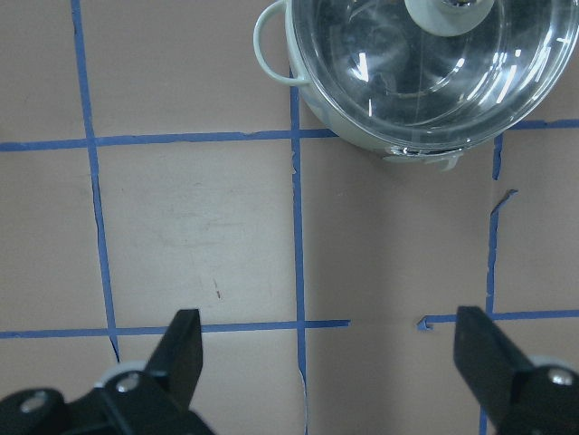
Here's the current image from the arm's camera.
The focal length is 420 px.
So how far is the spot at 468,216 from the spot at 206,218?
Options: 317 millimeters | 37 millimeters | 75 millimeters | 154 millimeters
317 millimeters

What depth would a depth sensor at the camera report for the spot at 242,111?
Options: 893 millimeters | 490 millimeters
490 millimeters

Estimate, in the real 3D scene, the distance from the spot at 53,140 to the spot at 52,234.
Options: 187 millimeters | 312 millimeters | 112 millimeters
112 millimeters

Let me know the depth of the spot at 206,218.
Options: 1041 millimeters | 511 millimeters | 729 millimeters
511 millimeters

